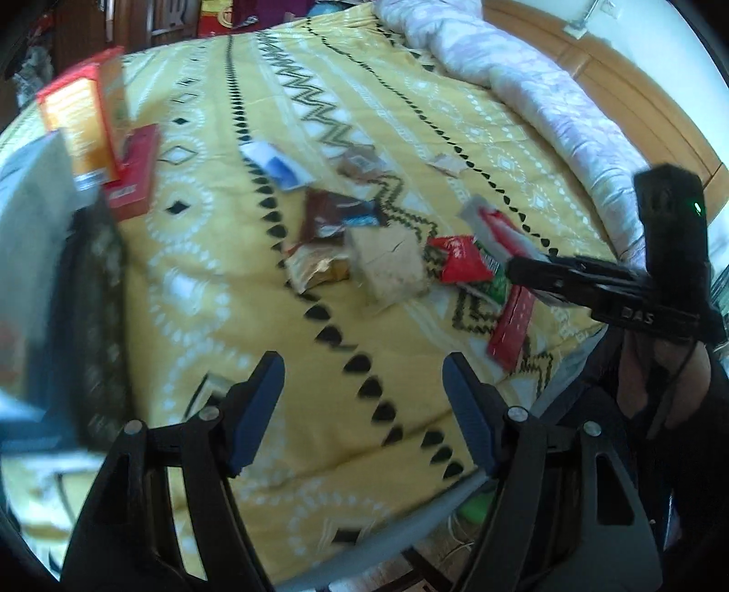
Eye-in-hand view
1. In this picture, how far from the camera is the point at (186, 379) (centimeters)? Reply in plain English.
Seen from the camera, the point at (186, 379) lies at a depth of 14.4 centimeters.
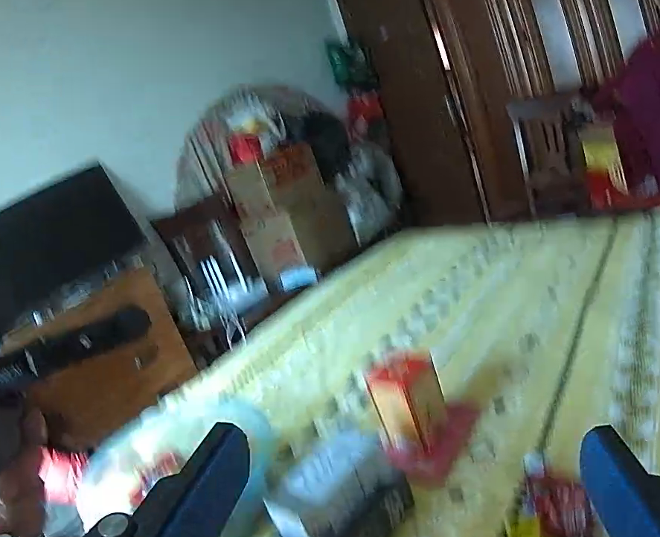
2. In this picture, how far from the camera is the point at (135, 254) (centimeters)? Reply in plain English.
Seen from the camera, the point at (135, 254) lies at a depth of 175.6 centimeters.
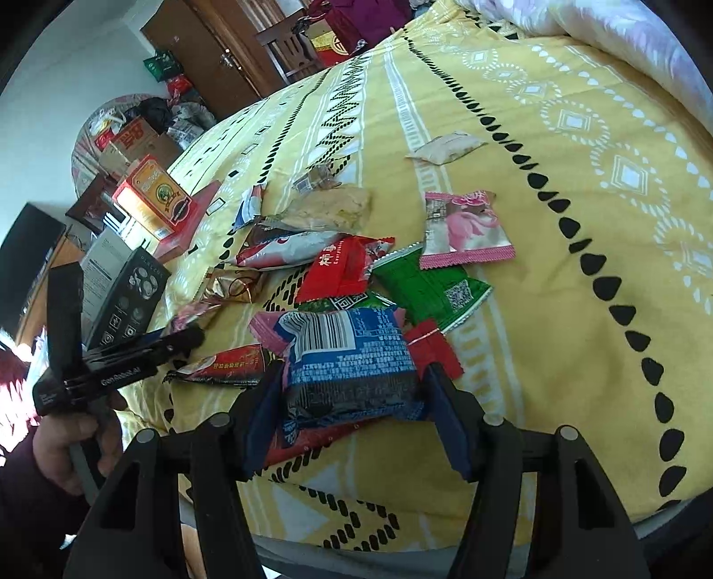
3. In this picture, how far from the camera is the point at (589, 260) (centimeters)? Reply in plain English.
Seen from the camera, the point at (589, 260) lies at a depth of 11.2 centimeters.
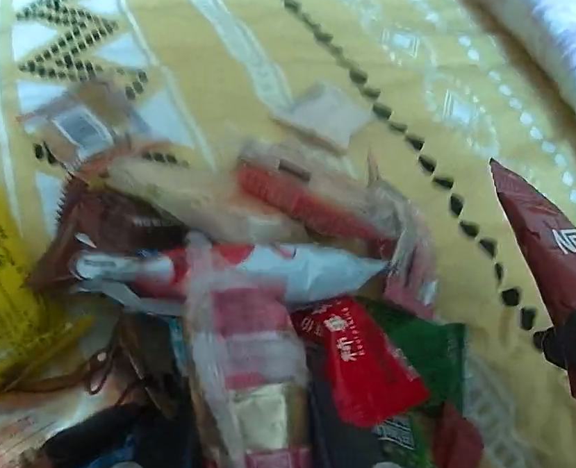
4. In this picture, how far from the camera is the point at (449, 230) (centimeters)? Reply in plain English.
Seen from the camera, the point at (449, 230) lies at a depth of 25.4 centimeters.
